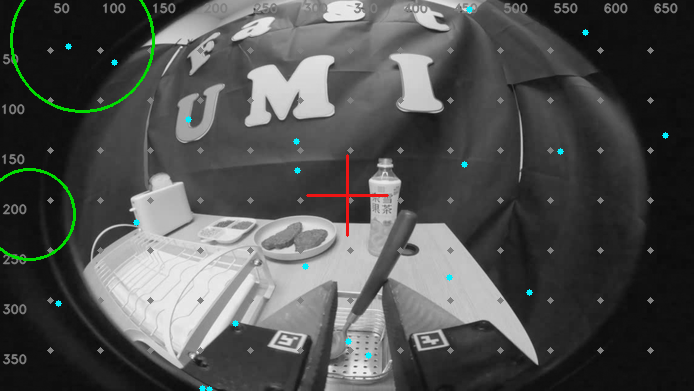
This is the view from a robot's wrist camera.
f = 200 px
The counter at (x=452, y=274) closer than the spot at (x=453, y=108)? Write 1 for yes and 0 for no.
1
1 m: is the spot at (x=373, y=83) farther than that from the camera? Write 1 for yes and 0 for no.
0
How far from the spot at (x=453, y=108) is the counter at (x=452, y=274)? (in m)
0.570
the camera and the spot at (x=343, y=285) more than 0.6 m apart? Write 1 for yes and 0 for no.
0
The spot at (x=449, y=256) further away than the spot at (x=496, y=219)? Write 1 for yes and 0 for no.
0
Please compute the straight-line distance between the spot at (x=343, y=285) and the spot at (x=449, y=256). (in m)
0.241
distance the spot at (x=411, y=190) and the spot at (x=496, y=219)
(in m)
0.361
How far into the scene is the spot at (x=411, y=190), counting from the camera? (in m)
0.594
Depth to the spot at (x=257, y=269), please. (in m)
0.251
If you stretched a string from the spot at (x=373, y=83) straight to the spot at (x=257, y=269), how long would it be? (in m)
0.648
